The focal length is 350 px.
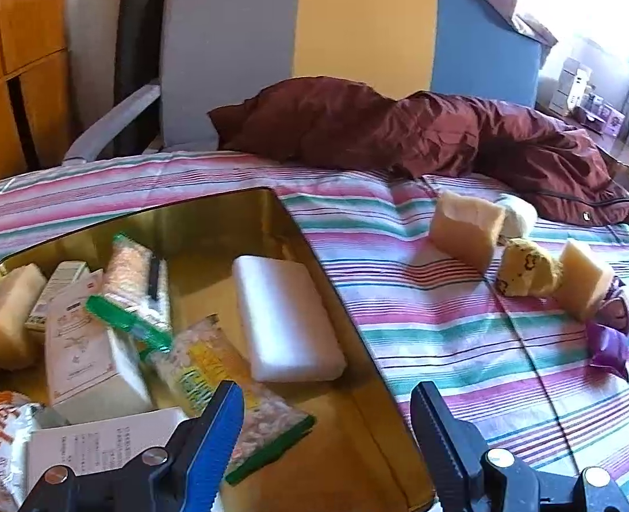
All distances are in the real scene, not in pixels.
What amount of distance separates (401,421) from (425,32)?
3.246ft

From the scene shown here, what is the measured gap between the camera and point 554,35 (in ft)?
2.417

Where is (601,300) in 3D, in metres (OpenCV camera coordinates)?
(0.289, 0.036, 0.268)

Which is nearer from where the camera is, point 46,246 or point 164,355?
point 164,355

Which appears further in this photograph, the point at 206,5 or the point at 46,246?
the point at 206,5

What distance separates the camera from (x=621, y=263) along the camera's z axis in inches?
14.93

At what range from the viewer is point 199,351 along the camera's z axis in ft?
0.671

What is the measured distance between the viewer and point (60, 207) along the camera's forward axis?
0.373 metres

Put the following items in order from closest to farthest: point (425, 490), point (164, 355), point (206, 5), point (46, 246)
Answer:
1. point (425, 490)
2. point (164, 355)
3. point (46, 246)
4. point (206, 5)

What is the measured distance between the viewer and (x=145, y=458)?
0.069m

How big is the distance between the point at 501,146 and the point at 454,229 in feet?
0.865

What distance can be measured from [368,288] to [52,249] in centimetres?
28.1

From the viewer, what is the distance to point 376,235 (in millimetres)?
346

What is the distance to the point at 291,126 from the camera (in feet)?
1.381

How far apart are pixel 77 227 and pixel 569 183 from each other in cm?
67.0

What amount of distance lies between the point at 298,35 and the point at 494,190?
26.56 inches

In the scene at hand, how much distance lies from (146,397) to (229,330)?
8.3cm

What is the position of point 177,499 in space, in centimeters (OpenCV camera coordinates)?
(-3.1, 5.3, 6.0)

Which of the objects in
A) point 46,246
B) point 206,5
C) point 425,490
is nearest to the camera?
point 425,490

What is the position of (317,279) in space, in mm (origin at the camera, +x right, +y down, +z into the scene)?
(2, 15, 238)

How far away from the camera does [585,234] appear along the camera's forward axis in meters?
0.419

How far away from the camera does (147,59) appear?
86.2 centimetres

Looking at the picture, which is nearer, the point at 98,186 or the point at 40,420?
the point at 40,420
